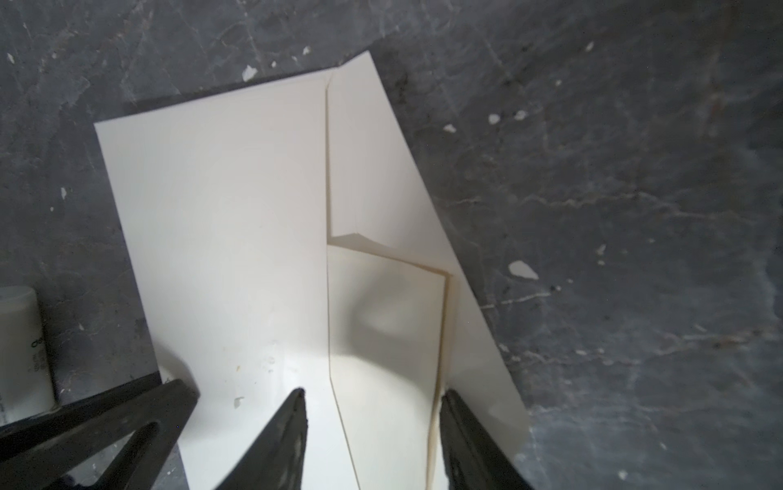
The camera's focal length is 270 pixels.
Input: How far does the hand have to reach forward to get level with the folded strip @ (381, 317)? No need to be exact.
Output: Roughly 2 centimetres ahead of the tips.
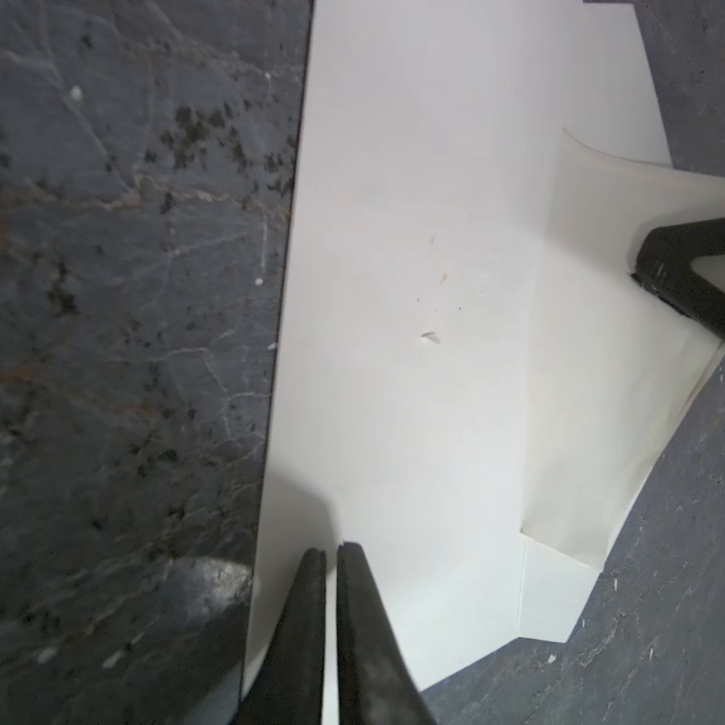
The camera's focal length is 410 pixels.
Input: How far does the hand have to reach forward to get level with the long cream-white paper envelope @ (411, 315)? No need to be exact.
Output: Roughly 4 centimetres ahead of the tips.
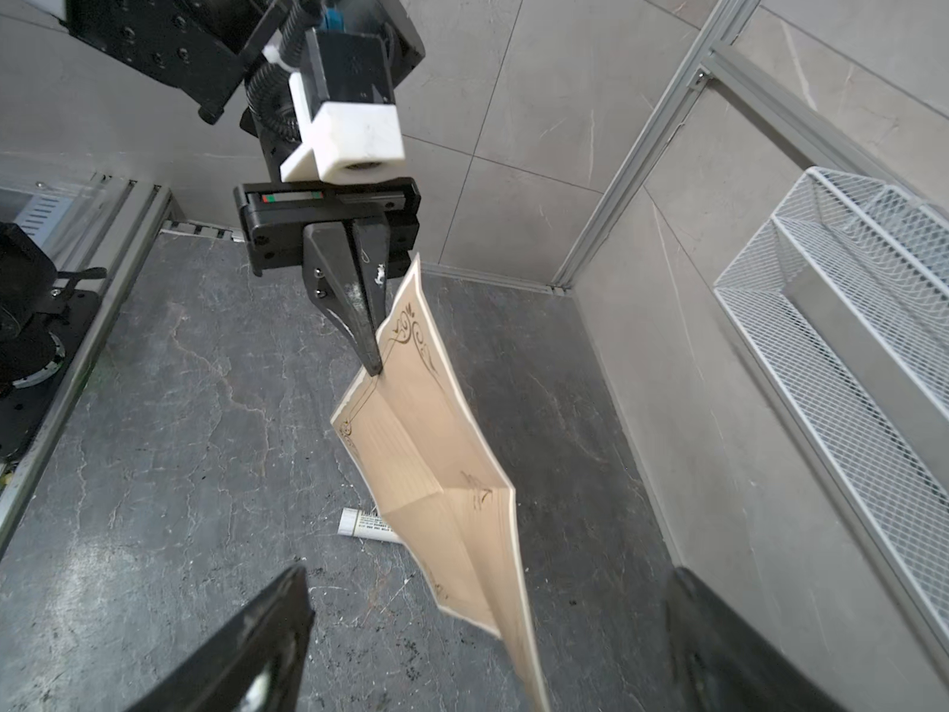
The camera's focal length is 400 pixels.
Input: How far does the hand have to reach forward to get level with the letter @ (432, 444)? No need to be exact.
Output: Roughly 9 centimetres ahead of the tips.
